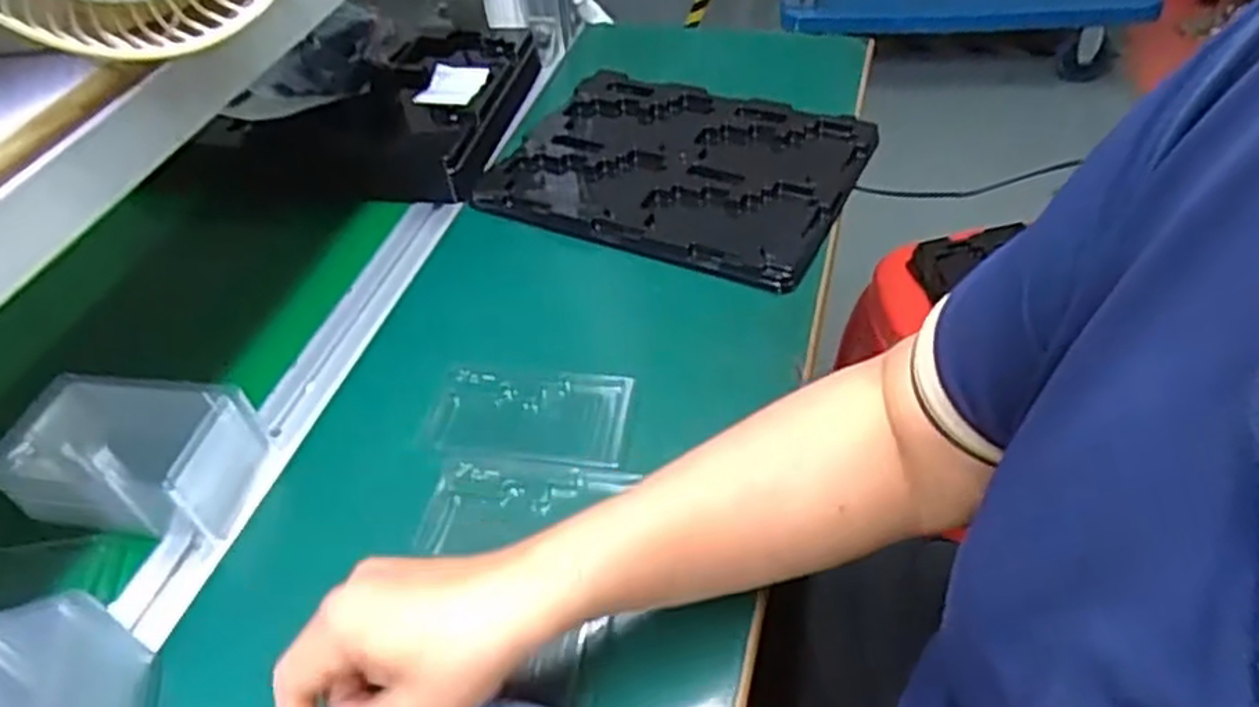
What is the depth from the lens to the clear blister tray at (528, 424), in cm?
54.9
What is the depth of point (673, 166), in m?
0.72
